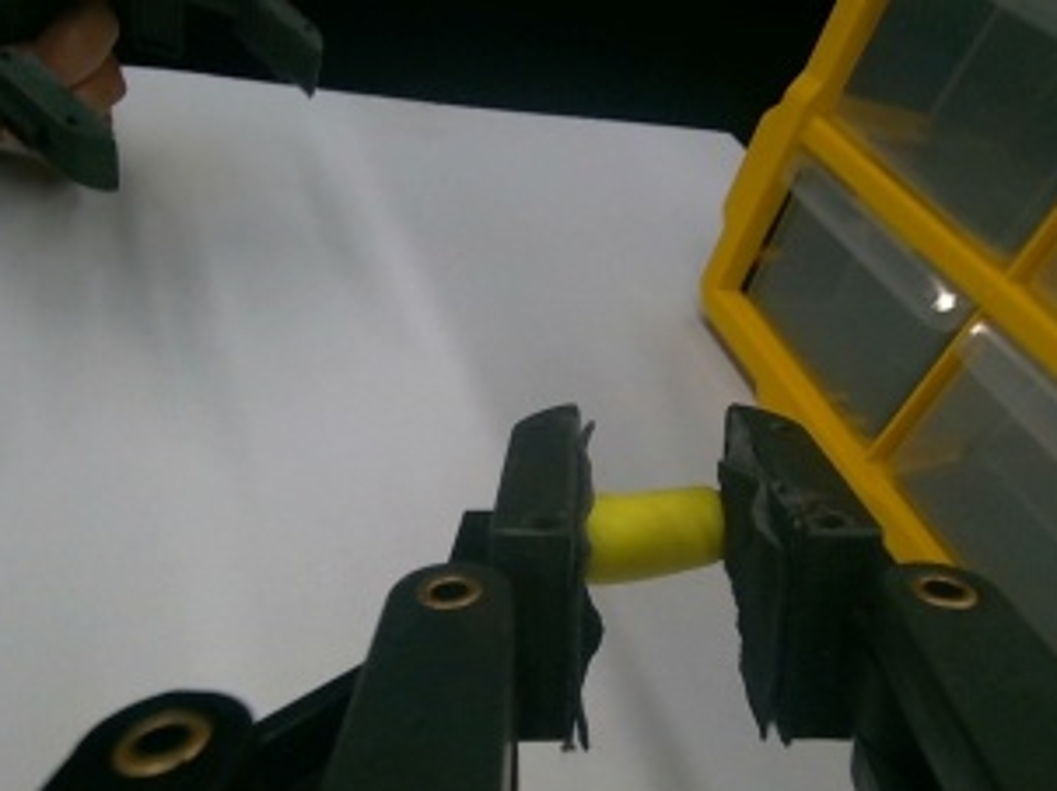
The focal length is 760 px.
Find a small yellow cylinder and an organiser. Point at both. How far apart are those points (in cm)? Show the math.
Small yellow cylinder: pixel (652, 533), depth: about 9.2 cm
Organiser: pixel (1041, 330), depth: about 25.1 cm
Difference across the image: about 14.9 cm
Depth difference = 25.1 - 9.2 = 15.9 cm
Straight-line distance = sqrt(difference across the image^2 + depth difference^2) = sqrt(14.9^2 + 15.9^2) = 21.8 cm
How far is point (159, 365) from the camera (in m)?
0.285
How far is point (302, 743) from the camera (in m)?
0.064
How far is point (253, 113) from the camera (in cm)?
42.8
